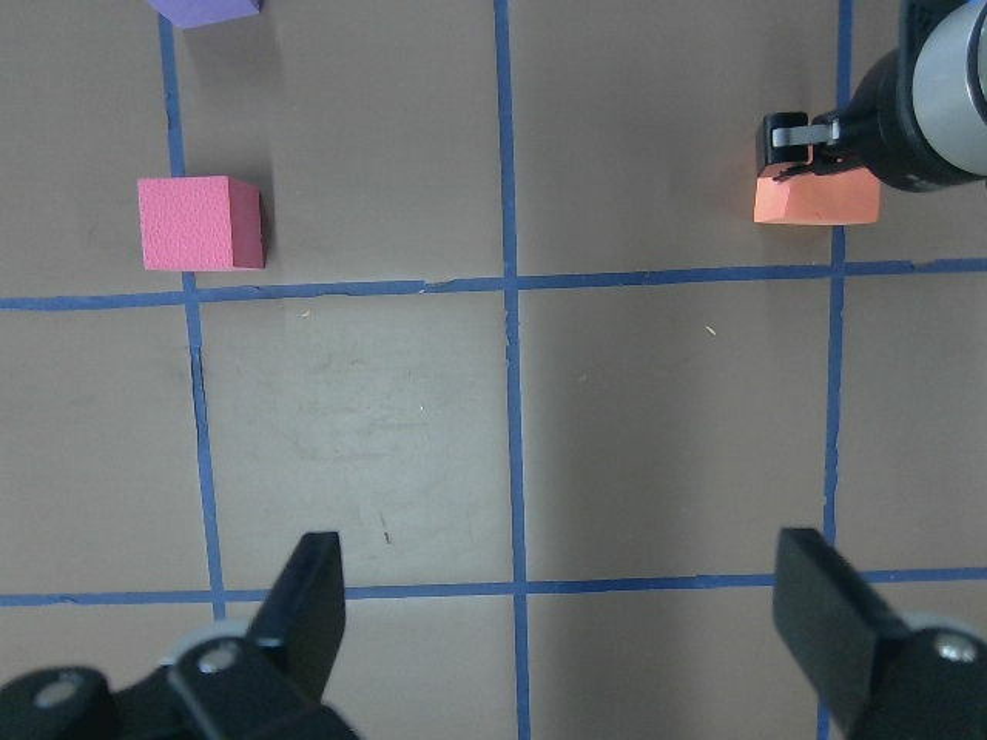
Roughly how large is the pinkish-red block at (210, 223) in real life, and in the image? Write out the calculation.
Real span ≈ 7.8 cm
Endpoints: (140, 226), (260, 221)
Apparent span = √((260 - 140)² + (226 - 221)²) = 120 px
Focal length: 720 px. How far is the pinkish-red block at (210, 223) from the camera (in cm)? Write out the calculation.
Depth = focal length × real span / apparent span = 720 × 7.8 / 120 = 46.8 cm
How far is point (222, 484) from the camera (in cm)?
55.6
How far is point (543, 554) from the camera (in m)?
0.561
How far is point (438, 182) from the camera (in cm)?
52.3
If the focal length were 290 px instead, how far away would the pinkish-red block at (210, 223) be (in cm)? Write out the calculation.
Depth = focal length × real span / apparent span = 290 × 7.8 / 120 = 18.9 cm
